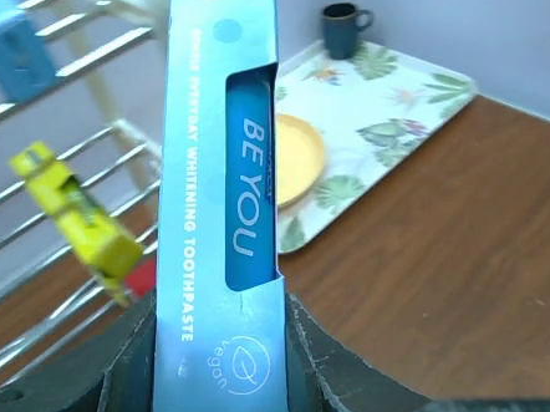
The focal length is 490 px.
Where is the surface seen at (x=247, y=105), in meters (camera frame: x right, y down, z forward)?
(-0.008, -0.029, 0.138)

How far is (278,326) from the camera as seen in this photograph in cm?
11.5

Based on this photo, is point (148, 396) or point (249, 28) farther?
point (249, 28)

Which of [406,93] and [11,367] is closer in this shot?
[11,367]

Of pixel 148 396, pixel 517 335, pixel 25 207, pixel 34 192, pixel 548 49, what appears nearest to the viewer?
pixel 148 396

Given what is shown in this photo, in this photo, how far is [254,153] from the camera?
135 mm

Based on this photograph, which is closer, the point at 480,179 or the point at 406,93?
the point at 480,179

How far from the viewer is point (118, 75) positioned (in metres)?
0.66

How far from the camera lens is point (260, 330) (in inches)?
4.49

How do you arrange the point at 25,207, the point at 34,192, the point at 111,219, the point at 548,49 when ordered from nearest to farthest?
the point at 111,219
the point at 34,192
the point at 25,207
the point at 548,49

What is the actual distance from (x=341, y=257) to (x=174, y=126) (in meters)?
0.48

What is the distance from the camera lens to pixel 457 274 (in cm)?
55.5

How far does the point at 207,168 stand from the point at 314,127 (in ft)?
2.10

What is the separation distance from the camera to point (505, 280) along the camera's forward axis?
0.54m

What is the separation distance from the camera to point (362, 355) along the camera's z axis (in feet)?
1.65

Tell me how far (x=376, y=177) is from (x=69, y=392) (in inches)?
24.45

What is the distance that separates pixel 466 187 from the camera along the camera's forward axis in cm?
64.1

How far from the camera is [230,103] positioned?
0.448 ft

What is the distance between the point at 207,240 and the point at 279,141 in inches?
24.22

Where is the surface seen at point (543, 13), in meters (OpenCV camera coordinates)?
(0.368, -0.265, 0.686)

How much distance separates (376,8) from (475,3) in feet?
0.62

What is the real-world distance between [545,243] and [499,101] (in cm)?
27.6

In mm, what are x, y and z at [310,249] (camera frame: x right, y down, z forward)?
(43, 54, 604)
